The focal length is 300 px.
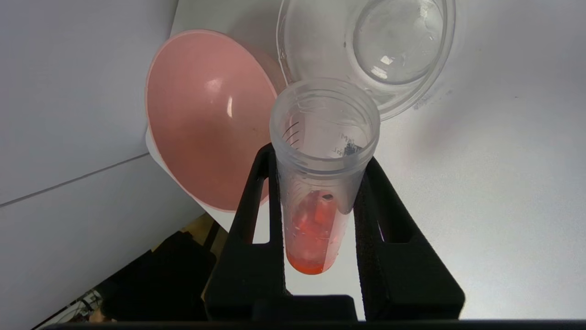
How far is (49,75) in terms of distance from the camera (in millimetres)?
250

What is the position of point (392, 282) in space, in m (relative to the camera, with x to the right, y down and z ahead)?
(0.024, 0.027, 0.067)

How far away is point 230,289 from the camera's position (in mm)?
67

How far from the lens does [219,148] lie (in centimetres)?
30.6

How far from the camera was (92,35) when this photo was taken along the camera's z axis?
0.841 feet

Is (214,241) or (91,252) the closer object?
(91,252)

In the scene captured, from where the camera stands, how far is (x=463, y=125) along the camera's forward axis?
0.710 feet

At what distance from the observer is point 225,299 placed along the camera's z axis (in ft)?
0.215

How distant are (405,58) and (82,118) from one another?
1.035 feet

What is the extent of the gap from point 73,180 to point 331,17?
0.342 meters

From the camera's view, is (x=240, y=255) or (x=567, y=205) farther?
(x=567, y=205)

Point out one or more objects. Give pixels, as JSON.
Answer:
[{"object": "clear glass container", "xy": [320, 55]}]

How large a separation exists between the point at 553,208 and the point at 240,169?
0.835ft

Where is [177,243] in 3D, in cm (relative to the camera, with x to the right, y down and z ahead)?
(-39.5, 28.3, 103.3)

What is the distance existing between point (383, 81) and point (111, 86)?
272 millimetres

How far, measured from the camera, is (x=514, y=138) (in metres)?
0.204

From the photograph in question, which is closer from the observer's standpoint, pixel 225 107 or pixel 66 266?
pixel 225 107

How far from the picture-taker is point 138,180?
0.463m
